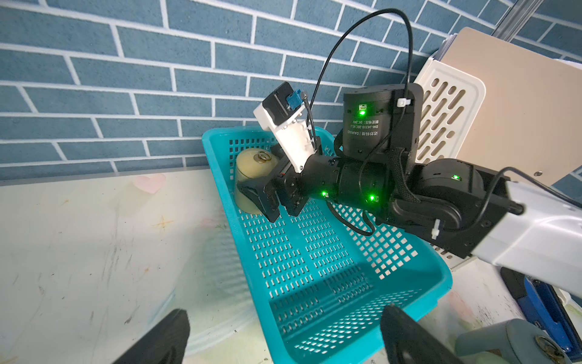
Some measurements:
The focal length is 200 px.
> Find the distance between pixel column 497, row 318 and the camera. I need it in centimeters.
Roughly 37.2 centimeters.
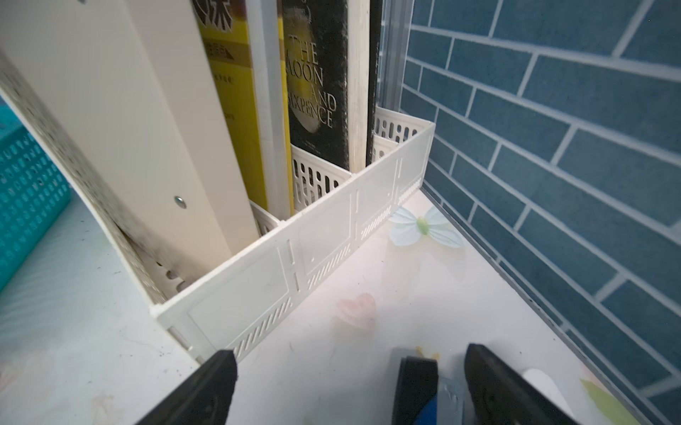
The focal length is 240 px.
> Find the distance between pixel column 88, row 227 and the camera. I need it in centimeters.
Roughly 28.6 centimeters.
